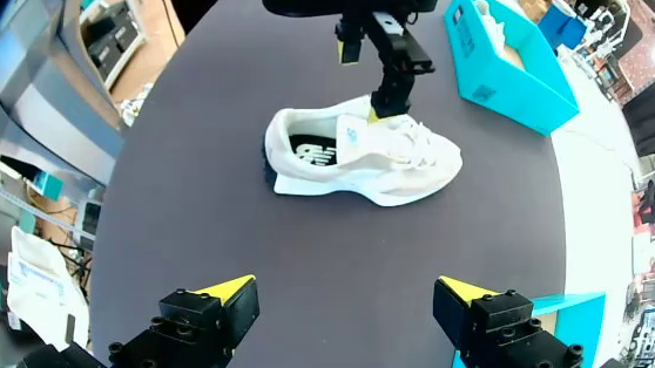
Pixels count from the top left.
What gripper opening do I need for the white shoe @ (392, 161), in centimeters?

Around 12 cm, I'd say.

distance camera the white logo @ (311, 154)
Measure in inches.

Depth: 13 in.

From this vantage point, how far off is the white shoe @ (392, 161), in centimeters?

It's roughly 29 cm from the lens.

